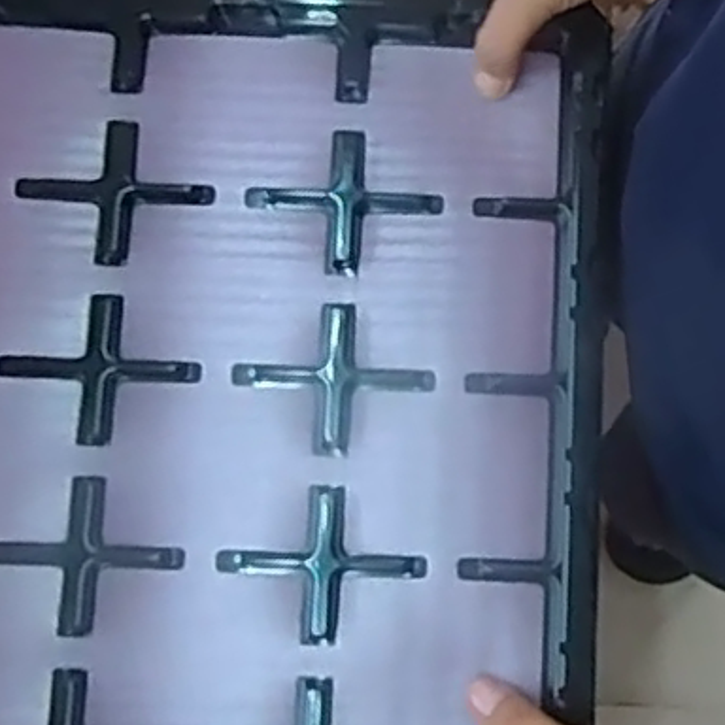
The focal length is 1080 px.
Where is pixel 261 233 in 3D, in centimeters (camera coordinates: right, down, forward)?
(-4.4, -5.9, 50.2)

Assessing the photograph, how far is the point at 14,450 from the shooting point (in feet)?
1.638

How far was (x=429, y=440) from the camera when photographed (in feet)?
1.576

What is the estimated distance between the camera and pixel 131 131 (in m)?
0.513

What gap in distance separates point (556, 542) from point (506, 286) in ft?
0.380

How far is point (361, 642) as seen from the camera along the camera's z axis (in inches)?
18.59

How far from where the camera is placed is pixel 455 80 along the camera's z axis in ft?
1.648

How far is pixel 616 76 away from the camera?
1.596 feet

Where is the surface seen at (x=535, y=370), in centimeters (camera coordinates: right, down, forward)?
(7.7, 0.4, 47.6)

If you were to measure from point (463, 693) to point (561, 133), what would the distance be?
253mm

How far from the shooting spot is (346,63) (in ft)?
1.651

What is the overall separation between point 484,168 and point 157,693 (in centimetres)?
26.8

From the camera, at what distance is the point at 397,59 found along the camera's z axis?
50.3 cm

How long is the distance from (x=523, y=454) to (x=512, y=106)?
0.528 feet

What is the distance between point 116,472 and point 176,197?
12.5cm

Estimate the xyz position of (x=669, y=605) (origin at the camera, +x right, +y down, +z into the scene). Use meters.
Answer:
(0.373, 0.294, 1.285)

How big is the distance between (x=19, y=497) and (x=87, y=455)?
33 millimetres

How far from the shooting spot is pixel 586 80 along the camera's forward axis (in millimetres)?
490
